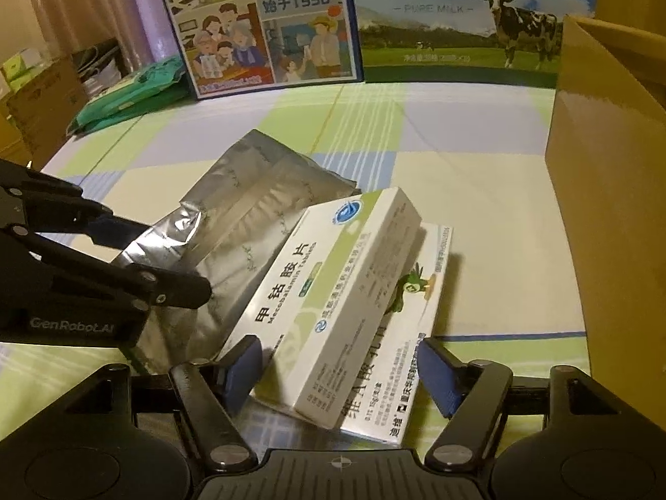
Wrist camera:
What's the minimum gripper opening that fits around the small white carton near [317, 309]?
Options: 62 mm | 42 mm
62 mm
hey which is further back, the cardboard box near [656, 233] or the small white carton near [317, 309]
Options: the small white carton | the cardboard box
the small white carton
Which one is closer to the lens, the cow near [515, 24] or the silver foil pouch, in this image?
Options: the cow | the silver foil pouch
the silver foil pouch
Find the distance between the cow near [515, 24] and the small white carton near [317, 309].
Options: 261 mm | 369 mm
369 mm
